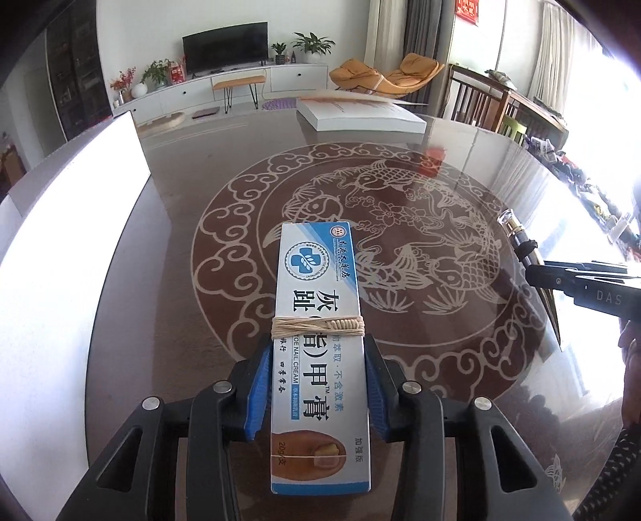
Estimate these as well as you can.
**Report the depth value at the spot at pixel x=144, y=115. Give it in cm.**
175.7

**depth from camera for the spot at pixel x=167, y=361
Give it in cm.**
12.9

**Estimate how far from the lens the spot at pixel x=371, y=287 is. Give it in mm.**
167

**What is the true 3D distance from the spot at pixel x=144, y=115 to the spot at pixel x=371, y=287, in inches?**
119.4

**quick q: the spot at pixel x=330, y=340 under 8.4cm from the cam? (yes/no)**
No

